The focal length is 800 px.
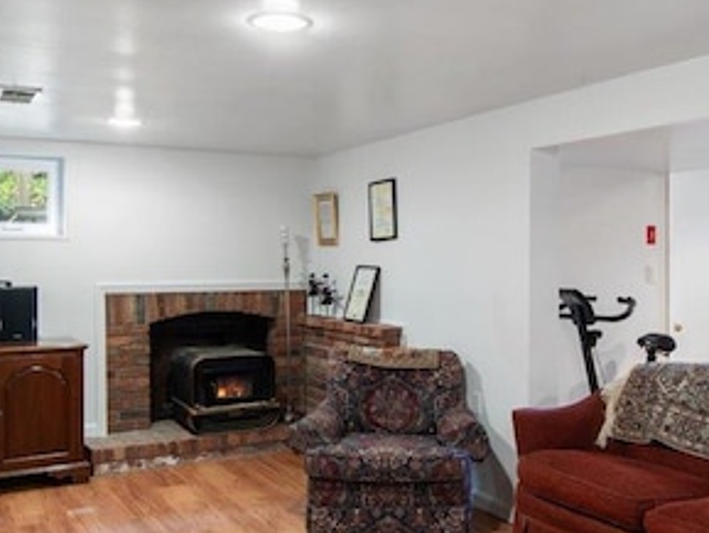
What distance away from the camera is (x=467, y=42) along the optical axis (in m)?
3.04

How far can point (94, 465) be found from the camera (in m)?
5.46

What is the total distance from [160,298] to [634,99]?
390cm

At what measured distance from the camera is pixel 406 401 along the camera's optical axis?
4.55 metres

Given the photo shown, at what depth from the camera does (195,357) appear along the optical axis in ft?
19.5

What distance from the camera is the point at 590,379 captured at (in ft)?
15.2

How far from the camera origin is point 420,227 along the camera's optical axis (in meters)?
5.14

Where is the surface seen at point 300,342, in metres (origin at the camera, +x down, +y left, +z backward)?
(0.62, 0.42, -6.54)

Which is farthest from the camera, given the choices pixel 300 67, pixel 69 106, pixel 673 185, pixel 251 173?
pixel 251 173

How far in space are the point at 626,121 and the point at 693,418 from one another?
1.37m

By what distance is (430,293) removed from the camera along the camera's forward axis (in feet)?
16.6

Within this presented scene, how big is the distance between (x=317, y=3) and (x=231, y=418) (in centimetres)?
399

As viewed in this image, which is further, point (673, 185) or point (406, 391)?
point (673, 185)

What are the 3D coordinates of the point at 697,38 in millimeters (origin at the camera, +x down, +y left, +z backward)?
(-851, -1286, -2895)

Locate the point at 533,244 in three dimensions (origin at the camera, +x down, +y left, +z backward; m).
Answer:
(-0.12, -0.95, -4.14)

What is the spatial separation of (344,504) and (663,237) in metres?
2.93

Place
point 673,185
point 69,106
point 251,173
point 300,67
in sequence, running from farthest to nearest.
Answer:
point 251,173 > point 673,185 > point 69,106 > point 300,67

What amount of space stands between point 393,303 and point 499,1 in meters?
3.16

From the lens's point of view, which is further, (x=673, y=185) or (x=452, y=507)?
(x=673, y=185)

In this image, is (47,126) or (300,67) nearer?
(300,67)

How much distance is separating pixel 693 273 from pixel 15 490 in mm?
4770

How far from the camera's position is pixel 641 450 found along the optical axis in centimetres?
366

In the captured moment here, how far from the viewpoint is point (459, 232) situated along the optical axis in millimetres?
4729
